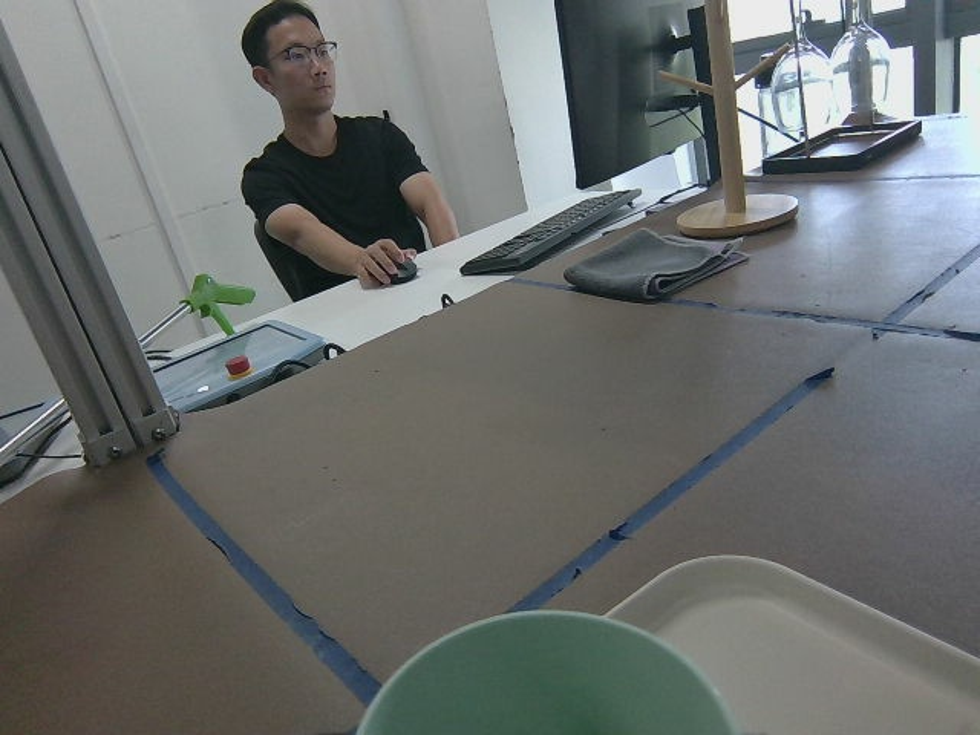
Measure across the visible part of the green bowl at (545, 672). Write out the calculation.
Physical span ≈ 8.0 cm
Edges: (395, 672), (699, 672)
Span in the image = 699 − 395 = 304 px
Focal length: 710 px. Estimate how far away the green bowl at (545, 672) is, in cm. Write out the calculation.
Depth = focal length × physical span / span in the image = 710 × 8.0 / 304 = 18.7 cm
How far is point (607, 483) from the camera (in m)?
0.38
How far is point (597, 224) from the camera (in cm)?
138.2
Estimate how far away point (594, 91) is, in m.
0.98
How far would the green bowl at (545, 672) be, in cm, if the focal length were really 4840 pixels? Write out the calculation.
Depth = focal length × physical span / span in the image = 4840 × 8.0 / 304 = 127.4 cm
